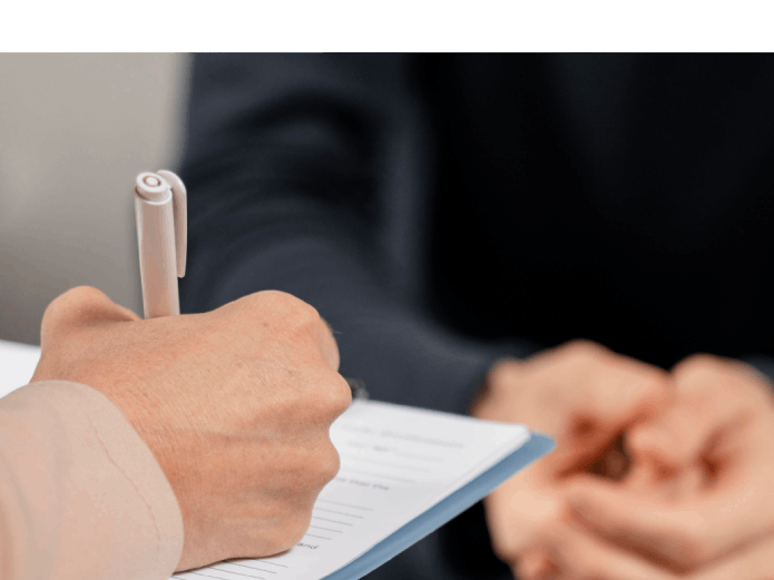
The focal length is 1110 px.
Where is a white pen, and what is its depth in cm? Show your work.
Pixel: (160, 241)
Endpoints: (159, 170), (162, 316)
Size in the image = sqrt((162 - 159)^2 + (316 - 170)^2) = 146 px
True size: about 4.4 cm
Depth = focal length * true size / size in the image = 1110 * 4.4 / 146 = 33.5 cm
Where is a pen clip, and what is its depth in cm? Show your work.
Pixel: (177, 216)
Endpoints: (173, 171), (183, 275)
Size in the image = sqrt((183 - 173)^2 + (275 - 171)^2) = 104 px
True size: about 3.2 cm
Depth = focal length * true size / size in the image = 1110 * 3.2 / 104 = 34.2 cm
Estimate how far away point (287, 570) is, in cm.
32.6
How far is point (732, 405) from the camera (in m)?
0.451
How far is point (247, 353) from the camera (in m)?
0.327
